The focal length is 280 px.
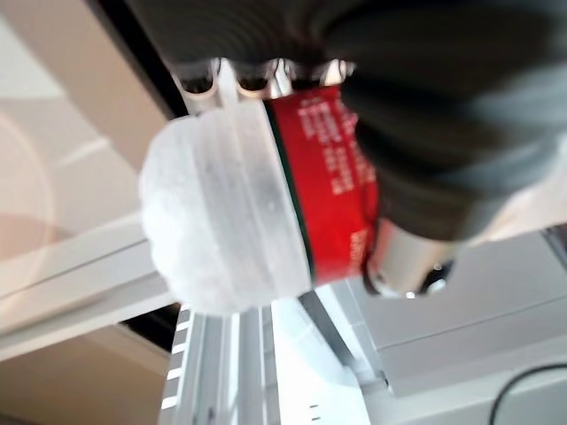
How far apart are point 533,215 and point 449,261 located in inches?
2.16

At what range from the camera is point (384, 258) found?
0.288 ft

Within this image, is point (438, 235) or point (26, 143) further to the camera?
point (26, 143)

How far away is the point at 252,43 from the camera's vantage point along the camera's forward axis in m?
0.067

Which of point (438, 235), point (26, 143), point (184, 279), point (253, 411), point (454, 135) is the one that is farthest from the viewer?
point (253, 411)

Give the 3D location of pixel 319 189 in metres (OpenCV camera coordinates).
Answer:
(0.009, -0.012, 0.086)

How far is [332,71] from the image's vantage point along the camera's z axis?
0.521 feet

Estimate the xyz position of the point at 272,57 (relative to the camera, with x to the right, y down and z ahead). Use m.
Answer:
(-0.004, -0.044, 0.072)

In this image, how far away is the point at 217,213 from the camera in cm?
8.4

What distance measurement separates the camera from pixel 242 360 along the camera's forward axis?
317 millimetres

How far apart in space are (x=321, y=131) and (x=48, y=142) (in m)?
0.212

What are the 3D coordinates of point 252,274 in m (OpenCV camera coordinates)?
(-0.012, 0.015, 0.091)

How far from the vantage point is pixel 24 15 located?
0.152 meters

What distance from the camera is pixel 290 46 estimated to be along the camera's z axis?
67 millimetres

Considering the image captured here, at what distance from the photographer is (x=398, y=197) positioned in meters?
0.064

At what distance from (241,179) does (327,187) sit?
2.7 centimetres

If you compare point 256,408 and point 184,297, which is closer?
point 184,297

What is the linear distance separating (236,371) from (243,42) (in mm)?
320

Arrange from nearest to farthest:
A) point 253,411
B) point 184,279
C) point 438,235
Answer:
1. point 438,235
2. point 184,279
3. point 253,411

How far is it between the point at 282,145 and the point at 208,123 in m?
0.026

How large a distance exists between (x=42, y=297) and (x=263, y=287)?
0.324 meters

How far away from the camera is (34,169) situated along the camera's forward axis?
208 millimetres

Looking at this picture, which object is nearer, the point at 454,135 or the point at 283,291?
the point at 454,135
